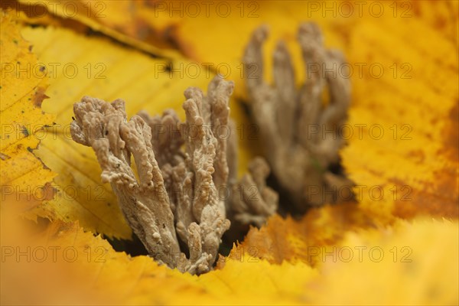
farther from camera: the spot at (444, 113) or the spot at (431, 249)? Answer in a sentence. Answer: Of the spot at (444, 113) and the spot at (431, 249), the one with the larger depth is the spot at (444, 113).
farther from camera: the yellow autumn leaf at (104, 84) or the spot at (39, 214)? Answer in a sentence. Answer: Of the yellow autumn leaf at (104, 84) and the spot at (39, 214), the one with the larger depth is the yellow autumn leaf at (104, 84).
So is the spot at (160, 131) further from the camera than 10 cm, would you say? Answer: Yes.
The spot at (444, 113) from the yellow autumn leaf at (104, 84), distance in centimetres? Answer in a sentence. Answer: Measured in 3D, the distance from the spot at (444, 113) to the yellow autumn leaf at (104, 84) is 9.2 cm.
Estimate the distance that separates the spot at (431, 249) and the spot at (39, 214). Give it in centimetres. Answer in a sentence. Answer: Measured in 3D, the distance from the spot at (431, 249) to the spot at (39, 214) is 8.9 cm.
